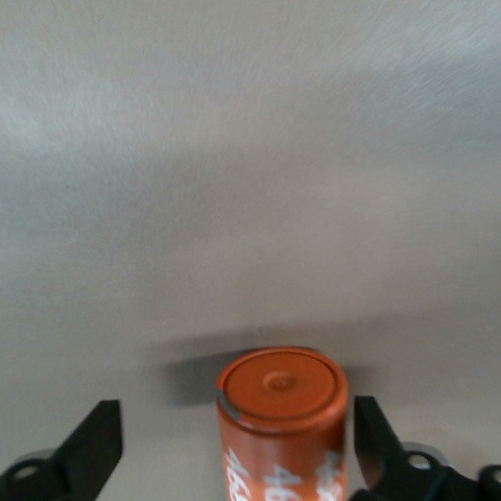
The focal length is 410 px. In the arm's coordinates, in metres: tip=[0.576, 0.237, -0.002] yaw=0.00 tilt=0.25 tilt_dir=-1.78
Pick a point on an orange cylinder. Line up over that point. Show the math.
Orange cylinder: pixel (281, 402)
Spot straight below the gripper: (239, 407)
Gap right in the picture ≈ 0.017 m
Gap up in the picture ≈ 0.024 m
Picture right, in the arm's axes = (cos(yaw), sin(yaw)) = (cos(0.00), sin(0.00)) = (1.000, 0.000)
Picture up, in the arm's axes = (-sin(yaw), cos(yaw)) = (0.000, 1.000)
Move = gap right * picture right + gap up * picture up = 0.017 * (1.000, 0.000) + 0.024 * (0.000, 1.000) = (0.017, 0.024) m
New position = tip + move = (0.576, 0.237) + (0.017, 0.024) = (0.593, 0.261) m
Length of the move = sqrt(0.017^2 + 0.024^2) = 0.029 m
Lined up already (within 0.02 m)? 0.029 >= 0.02, so no
